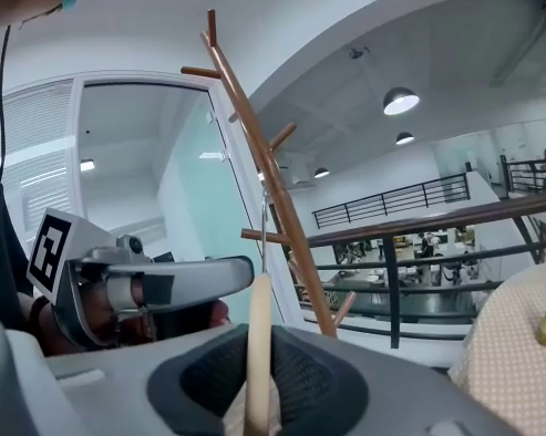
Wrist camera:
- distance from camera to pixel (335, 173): 6.61 m
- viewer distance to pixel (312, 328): 1.32 m
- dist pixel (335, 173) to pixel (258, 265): 6.38 m
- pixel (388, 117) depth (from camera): 4.35 m
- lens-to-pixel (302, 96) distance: 3.40 m
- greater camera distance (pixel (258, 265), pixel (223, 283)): pixel (258, 265)
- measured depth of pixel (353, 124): 5.06 m
